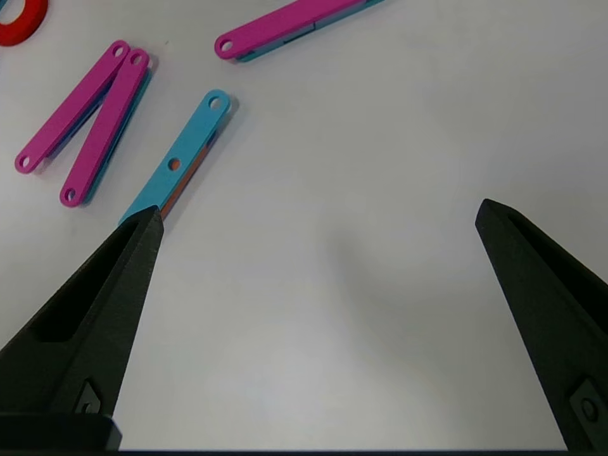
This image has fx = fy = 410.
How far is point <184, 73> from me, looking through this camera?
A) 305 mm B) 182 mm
A) 305 mm
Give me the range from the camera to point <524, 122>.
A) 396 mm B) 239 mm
B) 239 mm
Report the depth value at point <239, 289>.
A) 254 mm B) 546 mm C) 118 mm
A) 254 mm
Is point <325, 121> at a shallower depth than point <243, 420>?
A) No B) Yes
A) No
